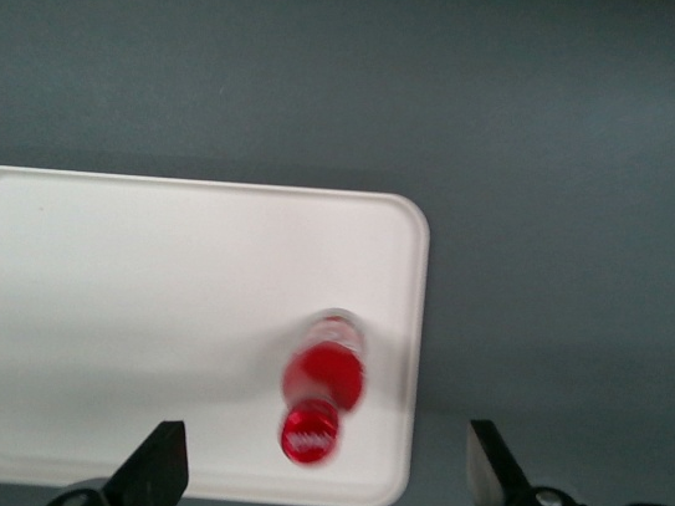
Camera-to-coke bottle near [322, 382] range? In centimeters, please. -> ~25.3cm.
Camera-to-point [367, 275] range? In centimeters, please. -> ~39.3cm.
Camera-to-tray near [134, 302] range? In centimeters, please. -> ~40.2cm.
Camera-to-point [532, 372] range? In centimeters, please. -> ~39.6cm.
Camera-to-point [139, 123] range? In centimeters, please. -> ~39.3cm.
Camera-to-point [224, 487] range? In centimeters, please. -> ~40.9cm.
What's the depth to point [149, 110]? In centimeters, please. -> ~39.2cm.
